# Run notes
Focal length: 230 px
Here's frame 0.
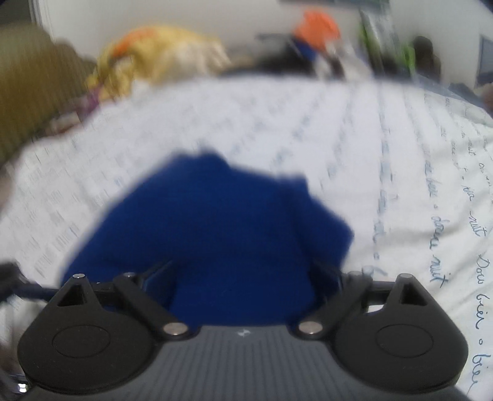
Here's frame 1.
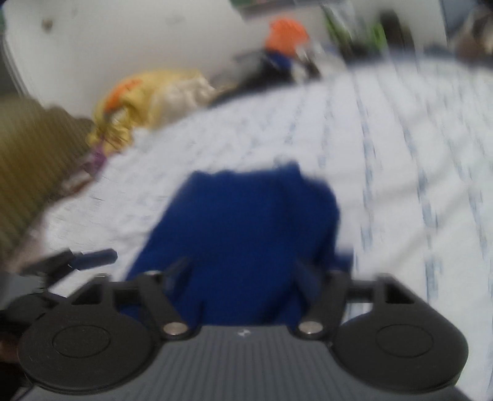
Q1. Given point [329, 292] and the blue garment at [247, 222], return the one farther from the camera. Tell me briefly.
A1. Probably the blue garment at [247, 222].

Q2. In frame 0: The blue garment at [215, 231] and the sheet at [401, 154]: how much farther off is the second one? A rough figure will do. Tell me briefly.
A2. About 3 inches further away.

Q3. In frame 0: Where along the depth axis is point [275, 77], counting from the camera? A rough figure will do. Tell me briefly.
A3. Looks like 23 inches.

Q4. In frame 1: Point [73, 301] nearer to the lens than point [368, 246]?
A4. yep

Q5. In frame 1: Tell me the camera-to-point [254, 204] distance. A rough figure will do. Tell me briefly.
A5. Roughly 10 inches from the viewpoint.

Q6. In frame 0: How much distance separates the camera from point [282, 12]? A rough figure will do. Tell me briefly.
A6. About 59 inches.

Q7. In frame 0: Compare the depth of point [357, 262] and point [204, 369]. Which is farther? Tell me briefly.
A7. Looks like point [357, 262].

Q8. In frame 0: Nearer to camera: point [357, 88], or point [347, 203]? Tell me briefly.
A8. Closer: point [347, 203]

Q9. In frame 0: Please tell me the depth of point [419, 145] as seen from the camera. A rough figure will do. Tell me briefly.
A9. Approximately 11 inches.

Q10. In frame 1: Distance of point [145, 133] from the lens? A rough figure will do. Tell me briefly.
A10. The depth is 29 inches.

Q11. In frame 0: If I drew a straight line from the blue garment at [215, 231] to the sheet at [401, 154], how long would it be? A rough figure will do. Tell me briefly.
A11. Around 11 inches.

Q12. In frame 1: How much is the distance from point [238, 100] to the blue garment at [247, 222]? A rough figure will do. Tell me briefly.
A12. It comes to 23 inches.

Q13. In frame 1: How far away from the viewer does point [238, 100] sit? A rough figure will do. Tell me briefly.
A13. That's 27 inches.

